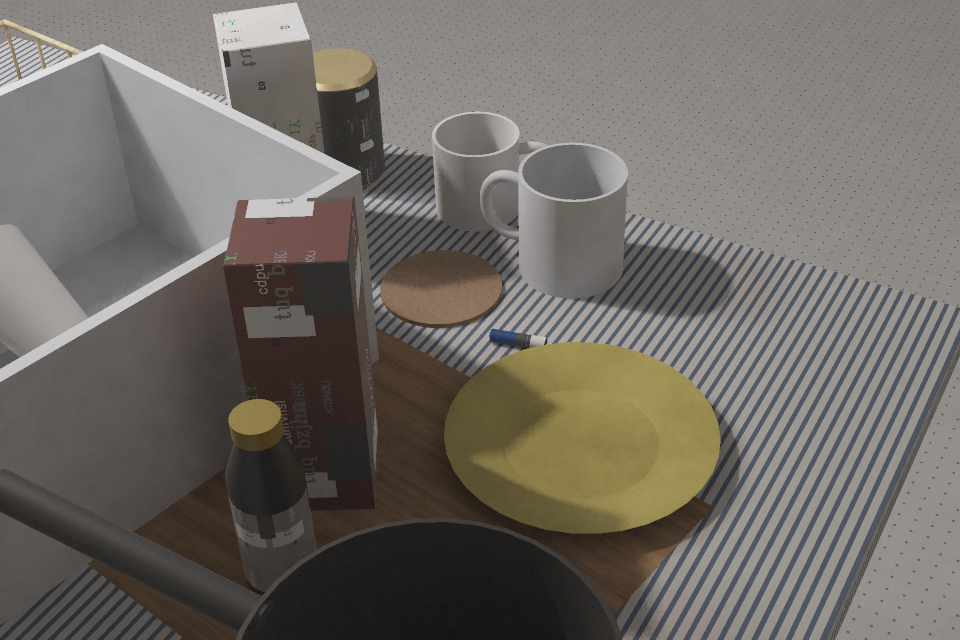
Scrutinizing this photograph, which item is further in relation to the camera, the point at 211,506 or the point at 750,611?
the point at 211,506

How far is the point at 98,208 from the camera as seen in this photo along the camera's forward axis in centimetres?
112.5

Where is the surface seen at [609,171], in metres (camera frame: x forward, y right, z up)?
(1.077, 0.105, 0.121)

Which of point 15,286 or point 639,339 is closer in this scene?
point 15,286

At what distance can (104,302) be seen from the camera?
3.539 feet

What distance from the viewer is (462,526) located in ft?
2.404

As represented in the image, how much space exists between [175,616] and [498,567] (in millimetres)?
224

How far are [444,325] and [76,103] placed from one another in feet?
1.135

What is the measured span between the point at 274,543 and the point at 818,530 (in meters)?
0.355

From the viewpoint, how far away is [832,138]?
296.0 cm

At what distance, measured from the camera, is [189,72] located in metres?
3.276

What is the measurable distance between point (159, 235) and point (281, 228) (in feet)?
1.275

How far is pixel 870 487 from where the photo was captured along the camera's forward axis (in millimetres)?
902

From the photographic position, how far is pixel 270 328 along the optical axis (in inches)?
31.35

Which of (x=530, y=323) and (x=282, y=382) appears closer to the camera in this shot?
(x=282, y=382)

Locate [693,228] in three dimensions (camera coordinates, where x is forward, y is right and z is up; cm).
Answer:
(270.4, 43.5, 18.7)

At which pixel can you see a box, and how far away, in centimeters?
(308,337), 80.1 centimeters

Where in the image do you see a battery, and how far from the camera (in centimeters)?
[516, 338], 102.1 centimeters

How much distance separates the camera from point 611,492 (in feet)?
2.949
